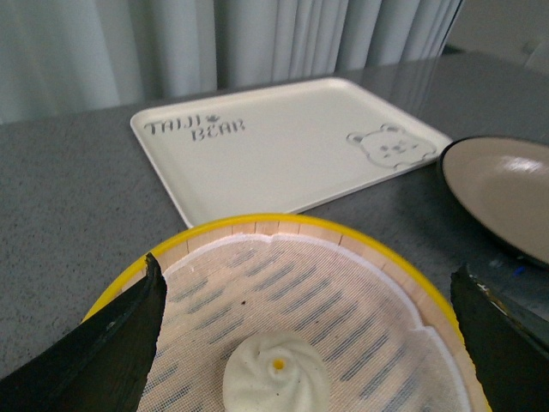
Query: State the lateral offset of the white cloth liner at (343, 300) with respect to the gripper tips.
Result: Right: 4.1 cm
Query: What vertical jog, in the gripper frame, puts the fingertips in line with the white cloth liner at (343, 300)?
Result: Down: 11.1 cm
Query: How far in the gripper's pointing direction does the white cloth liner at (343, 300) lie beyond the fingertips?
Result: 10.5 cm
